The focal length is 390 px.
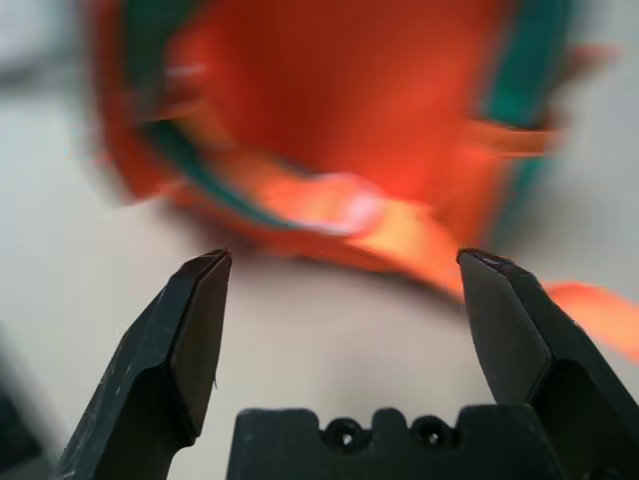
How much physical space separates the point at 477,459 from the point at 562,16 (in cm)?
17.1

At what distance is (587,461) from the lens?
6.9cm

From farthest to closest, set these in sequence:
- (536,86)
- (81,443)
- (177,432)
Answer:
(536,86), (177,432), (81,443)

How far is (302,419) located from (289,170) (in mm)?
186

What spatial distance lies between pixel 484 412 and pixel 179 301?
0.085 metres

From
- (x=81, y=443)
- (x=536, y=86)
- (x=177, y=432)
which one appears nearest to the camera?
(x=81, y=443)

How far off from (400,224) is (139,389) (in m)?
0.169

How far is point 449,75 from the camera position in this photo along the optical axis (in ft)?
0.587

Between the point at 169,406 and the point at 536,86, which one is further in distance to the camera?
the point at 536,86

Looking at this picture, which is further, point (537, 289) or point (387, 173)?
point (387, 173)

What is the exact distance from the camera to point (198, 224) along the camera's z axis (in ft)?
0.976

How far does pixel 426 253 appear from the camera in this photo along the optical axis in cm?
22.7

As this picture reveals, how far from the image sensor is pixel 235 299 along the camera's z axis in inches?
10.32

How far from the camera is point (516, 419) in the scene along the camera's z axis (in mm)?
59

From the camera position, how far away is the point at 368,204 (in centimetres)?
22.8

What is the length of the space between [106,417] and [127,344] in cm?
2.2

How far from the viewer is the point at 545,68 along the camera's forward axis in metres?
0.166

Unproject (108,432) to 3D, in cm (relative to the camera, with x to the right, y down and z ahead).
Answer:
(-4.1, 3.8, 7.8)

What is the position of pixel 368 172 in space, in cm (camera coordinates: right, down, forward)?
(3.1, -3.8, 22.4)

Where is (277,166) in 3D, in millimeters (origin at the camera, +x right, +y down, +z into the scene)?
(-22, -43, 233)

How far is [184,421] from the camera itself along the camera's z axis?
0.105 meters

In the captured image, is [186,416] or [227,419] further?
[227,419]
